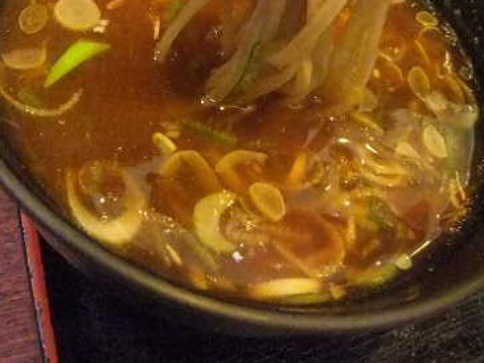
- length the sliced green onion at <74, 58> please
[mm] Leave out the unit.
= 17
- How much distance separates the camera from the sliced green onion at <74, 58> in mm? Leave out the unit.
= 255
